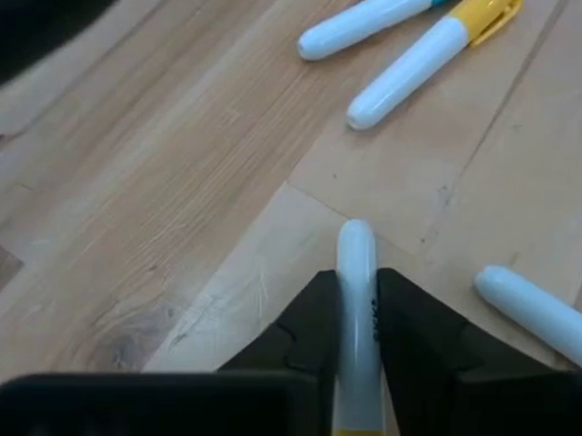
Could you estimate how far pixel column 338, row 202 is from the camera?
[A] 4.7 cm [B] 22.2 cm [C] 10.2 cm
C
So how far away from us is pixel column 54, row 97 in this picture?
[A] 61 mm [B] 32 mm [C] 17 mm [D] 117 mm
D
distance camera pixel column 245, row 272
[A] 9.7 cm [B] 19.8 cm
A
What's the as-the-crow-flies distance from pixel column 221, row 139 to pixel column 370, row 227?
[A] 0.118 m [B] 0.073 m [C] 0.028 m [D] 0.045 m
D
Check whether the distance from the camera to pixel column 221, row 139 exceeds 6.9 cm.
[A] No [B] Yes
B
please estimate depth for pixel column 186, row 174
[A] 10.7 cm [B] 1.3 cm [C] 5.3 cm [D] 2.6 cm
A
